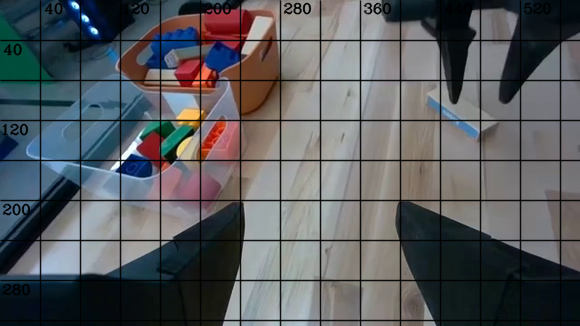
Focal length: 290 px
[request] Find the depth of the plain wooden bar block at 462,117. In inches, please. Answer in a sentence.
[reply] It's about 11.8 in away.
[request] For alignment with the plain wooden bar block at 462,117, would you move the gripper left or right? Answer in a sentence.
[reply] For the plain wooden bar block at 462,117, it's right.
